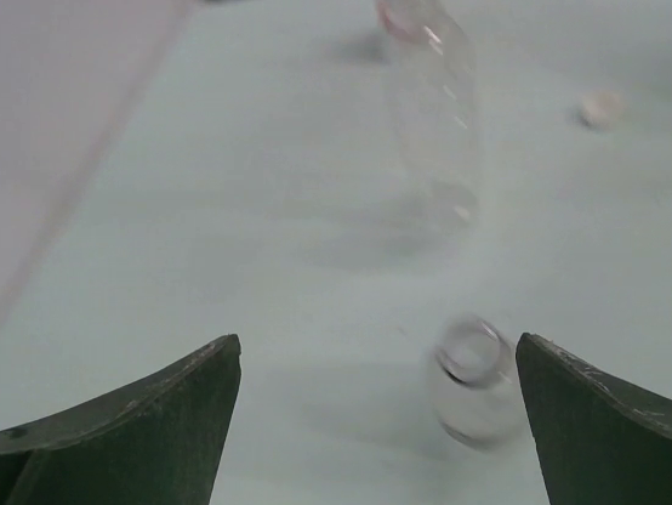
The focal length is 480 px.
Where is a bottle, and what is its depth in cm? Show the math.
Position in the image: (432, 97)
Edge pixels: (391, 117), (475, 108)
Size in pixels = sqrt((475 - 391)^2 + (117 - 108)^2) = 84 px
Real size: about 9.0 cm
Depth = focal length * real size / size in pixels = 480 * 9.0 / 84 = 51.4 cm
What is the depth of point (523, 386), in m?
0.143
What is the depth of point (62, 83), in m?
0.571
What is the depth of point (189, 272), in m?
0.477
